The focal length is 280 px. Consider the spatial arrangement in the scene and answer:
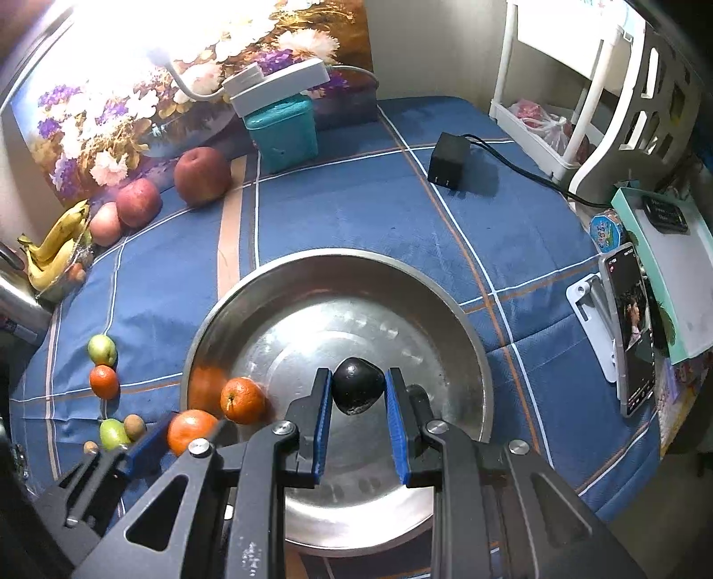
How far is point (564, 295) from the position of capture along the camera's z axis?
0.710 ft

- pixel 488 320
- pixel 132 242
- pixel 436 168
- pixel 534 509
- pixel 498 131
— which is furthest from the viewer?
pixel 498 131

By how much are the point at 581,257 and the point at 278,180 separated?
1.229 feet

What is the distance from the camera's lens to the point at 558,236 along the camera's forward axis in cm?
24.3

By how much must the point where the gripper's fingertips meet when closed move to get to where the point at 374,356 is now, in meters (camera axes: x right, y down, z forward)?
(0.014, 0.004, 0.084)

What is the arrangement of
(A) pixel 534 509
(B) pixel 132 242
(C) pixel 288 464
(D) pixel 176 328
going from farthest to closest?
(B) pixel 132 242
(D) pixel 176 328
(C) pixel 288 464
(A) pixel 534 509

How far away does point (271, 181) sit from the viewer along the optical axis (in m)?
0.303

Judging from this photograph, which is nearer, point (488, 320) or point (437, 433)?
point (437, 433)

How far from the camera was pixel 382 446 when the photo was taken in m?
0.185

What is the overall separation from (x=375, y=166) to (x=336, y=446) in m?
0.297

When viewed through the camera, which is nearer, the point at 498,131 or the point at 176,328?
the point at 176,328

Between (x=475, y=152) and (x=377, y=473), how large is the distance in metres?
0.387

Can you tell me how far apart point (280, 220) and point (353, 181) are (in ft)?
0.309

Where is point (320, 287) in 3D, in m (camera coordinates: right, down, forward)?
(-0.029, -0.016, 0.229)

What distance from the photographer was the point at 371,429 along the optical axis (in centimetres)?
19.1

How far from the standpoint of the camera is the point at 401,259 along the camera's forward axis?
0.240 m

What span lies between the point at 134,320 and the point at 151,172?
243mm

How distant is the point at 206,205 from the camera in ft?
0.981

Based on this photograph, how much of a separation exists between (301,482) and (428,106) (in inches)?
20.25

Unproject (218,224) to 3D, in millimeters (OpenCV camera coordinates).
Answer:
(-159, -95, 280)

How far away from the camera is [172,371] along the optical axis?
21.8cm

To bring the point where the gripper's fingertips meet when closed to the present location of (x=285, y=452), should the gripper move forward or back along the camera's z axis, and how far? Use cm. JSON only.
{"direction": "back", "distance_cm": 5.5}

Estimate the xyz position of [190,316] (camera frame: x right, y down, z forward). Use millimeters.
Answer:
(-162, 11, 235)

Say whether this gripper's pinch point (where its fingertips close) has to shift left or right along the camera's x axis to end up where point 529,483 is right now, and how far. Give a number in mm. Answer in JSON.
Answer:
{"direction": "right", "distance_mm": 47}

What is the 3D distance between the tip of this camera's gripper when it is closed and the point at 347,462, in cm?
9.7

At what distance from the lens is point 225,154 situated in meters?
0.332
